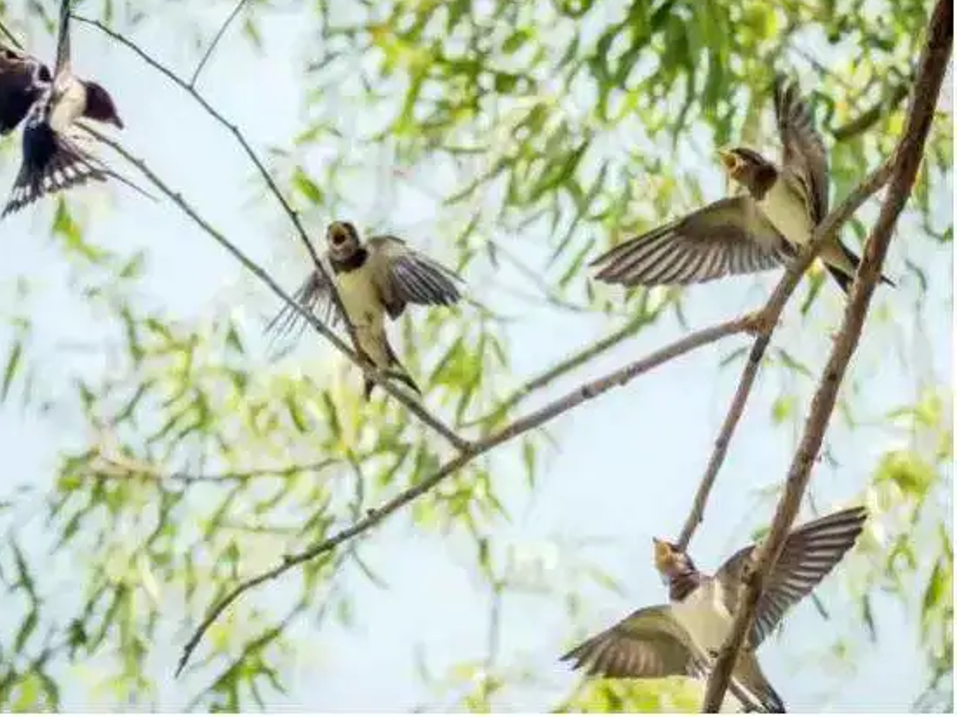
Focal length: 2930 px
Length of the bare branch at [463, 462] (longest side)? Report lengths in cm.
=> I'd say 44.1 centimeters.
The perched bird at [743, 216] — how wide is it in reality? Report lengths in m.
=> It measures about 0.199 meters.
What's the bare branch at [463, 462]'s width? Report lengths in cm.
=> Maybe 1.0 centimeters.
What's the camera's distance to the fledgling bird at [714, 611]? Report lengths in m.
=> Somewhere near 2.186 meters.
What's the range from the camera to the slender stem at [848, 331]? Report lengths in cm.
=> Approximately 186.9 centimeters.
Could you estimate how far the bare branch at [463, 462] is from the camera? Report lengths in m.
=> 1.929 meters from the camera.
